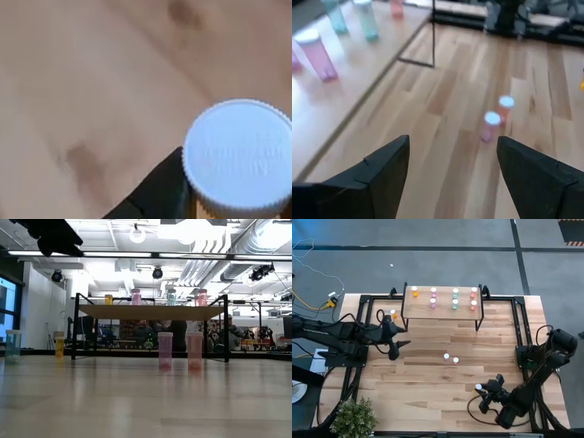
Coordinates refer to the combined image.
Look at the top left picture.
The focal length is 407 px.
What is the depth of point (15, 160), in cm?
23.4
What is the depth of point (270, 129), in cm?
9.0
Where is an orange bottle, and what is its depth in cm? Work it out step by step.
Location: (241, 178)
Endpoints: (186, 138), (284, 204)
Apparent size = √((284 - 186)² + (204 - 138)²) = 118 px
Actual size ≈ 2.5 cm
Distance from the camera = focal length × actual size / apparent size = 407 × 2.5 / 118 = 8.6 cm
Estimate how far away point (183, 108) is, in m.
0.23
